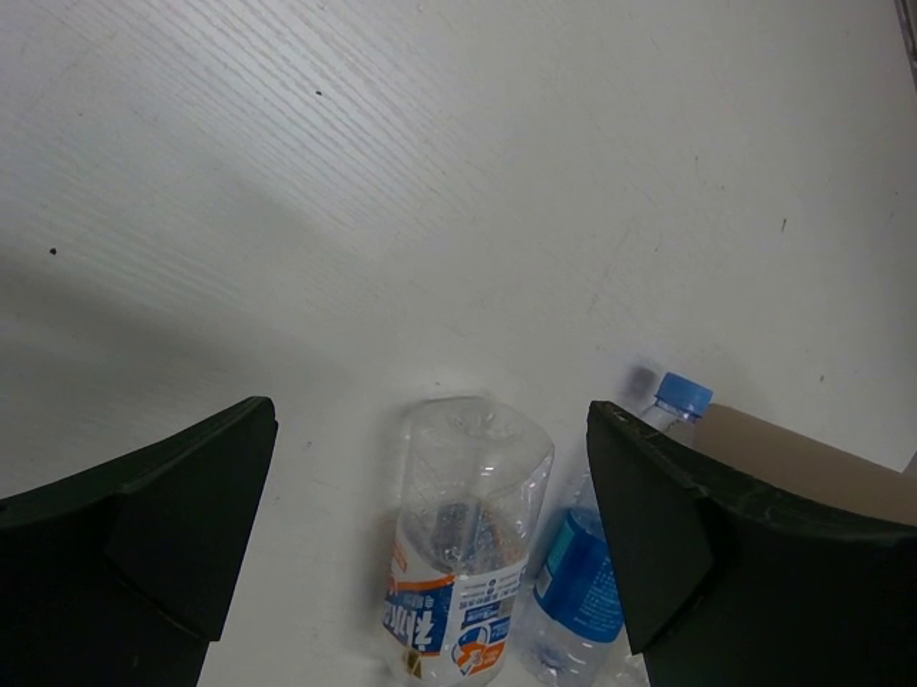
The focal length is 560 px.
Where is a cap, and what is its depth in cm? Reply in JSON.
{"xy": [679, 392], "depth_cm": 36.2}
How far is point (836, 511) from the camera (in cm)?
7.7
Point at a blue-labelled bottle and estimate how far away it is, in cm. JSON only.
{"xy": [570, 623], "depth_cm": 36.4}
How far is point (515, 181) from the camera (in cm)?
28.6
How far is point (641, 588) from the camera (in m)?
0.107
